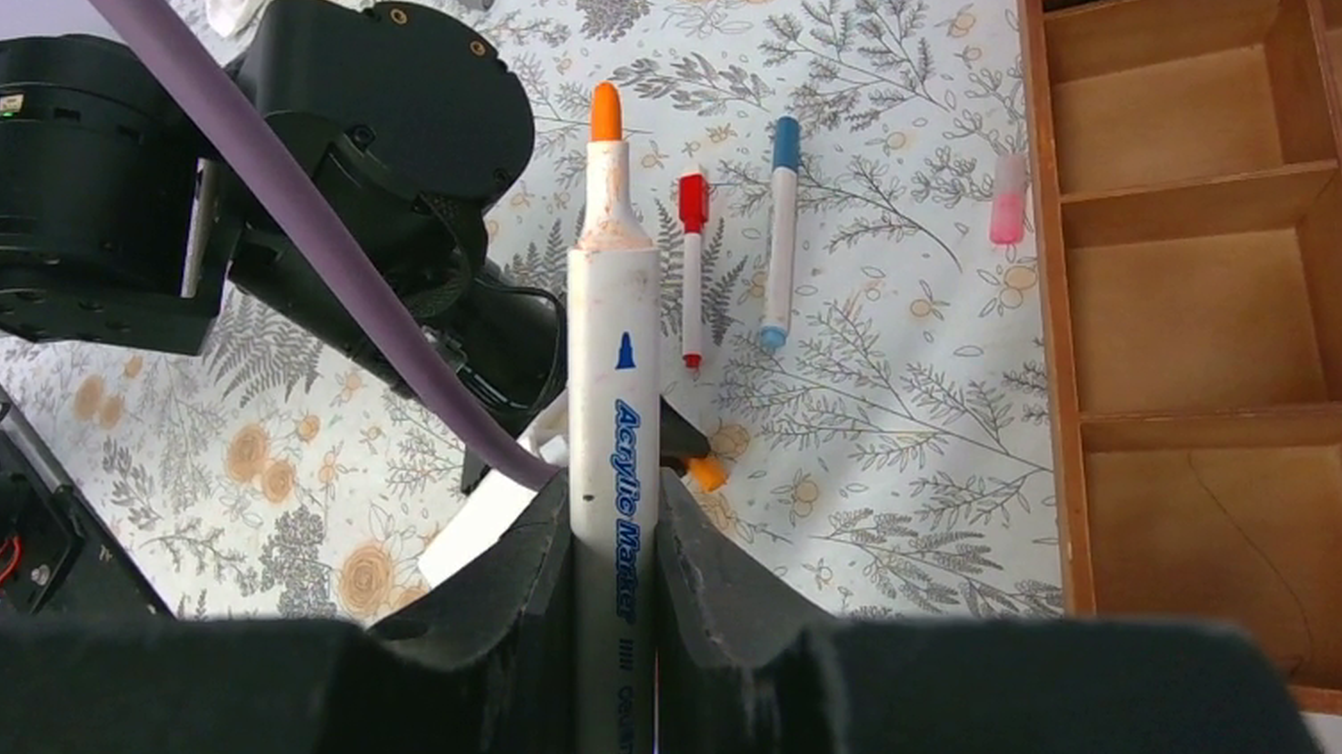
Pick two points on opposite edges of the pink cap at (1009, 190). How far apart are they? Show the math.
Physical size: about 4.3 cm
Opposite edges: (1004, 245), (1013, 153)
Apparent size = sqrt((1013 - 1004)^2 + (245 - 153)^2) = 92 px
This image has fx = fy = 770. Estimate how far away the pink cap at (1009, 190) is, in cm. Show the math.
Distance = focal length * physical size / apparent size = 770 * 4.3 / 92 = 36.0 cm
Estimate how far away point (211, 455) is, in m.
0.537
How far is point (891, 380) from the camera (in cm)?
34.4
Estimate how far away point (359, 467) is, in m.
0.472
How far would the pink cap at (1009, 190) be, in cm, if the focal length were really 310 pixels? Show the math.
Distance = focal length * physical size / apparent size = 310 * 4.3 / 92 = 14.5 cm
